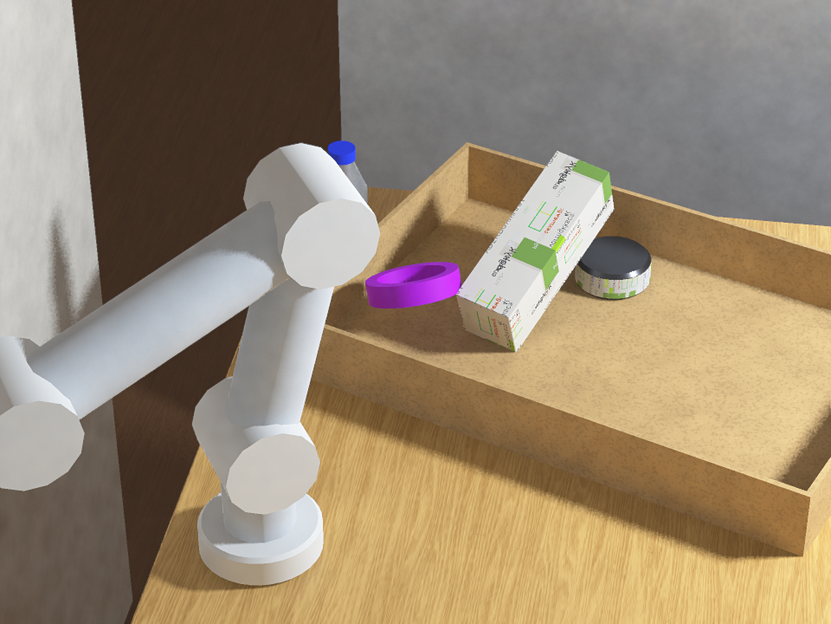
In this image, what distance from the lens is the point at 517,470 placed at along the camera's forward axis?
2335mm

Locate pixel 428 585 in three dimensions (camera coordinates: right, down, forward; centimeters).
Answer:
(1.2, 26.1, 219.5)

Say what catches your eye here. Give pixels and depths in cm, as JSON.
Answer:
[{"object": "box", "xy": [536, 251], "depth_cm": 247.9}]

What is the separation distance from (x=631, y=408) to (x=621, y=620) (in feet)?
1.05

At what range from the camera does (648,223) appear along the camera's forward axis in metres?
2.62

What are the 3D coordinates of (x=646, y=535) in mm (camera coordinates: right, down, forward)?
(226, 218, 2253)

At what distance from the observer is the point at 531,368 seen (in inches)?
97.22

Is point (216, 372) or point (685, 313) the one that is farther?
point (216, 372)

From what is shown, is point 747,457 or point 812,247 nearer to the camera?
point 747,457

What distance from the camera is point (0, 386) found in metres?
1.93

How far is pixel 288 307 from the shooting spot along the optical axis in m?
2.06

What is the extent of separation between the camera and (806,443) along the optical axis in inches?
93.05

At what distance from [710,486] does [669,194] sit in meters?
0.88

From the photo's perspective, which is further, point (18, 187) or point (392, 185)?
point (392, 185)

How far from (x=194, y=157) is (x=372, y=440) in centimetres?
193.5

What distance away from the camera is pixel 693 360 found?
248.0cm

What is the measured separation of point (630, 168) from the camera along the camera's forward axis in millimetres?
3042

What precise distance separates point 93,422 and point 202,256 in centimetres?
101.7
